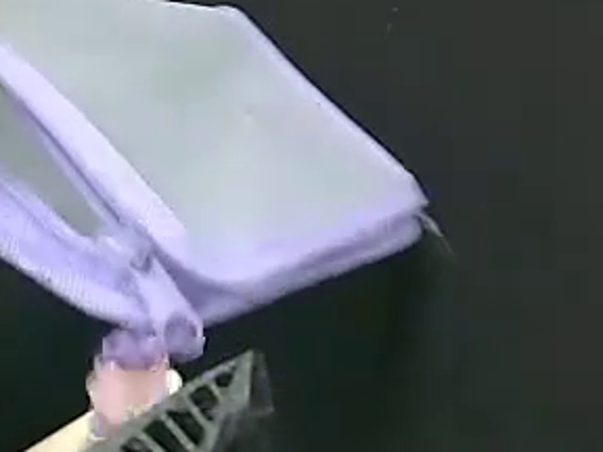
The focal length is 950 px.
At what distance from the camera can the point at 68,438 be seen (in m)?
0.320

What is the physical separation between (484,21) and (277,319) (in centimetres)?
19.5

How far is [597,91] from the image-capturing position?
0.458 metres

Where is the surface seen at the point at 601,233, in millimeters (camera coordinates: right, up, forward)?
(134, -3, 418)

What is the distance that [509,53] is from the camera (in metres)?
0.454

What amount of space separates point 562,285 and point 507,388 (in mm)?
57

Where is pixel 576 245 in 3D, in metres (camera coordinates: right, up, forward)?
(0.121, -0.009, 0.412)

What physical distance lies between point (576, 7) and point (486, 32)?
0.193ft

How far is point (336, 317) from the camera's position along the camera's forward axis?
1.198ft

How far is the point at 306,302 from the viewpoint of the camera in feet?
1.197

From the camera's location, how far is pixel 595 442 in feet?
1.213

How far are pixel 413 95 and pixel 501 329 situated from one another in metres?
0.115

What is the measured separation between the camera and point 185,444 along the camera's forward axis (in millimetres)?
111

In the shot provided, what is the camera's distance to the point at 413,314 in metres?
0.375

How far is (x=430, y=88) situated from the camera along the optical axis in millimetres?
431

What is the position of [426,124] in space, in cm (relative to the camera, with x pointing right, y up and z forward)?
(5.6, 4.5, 42.1)
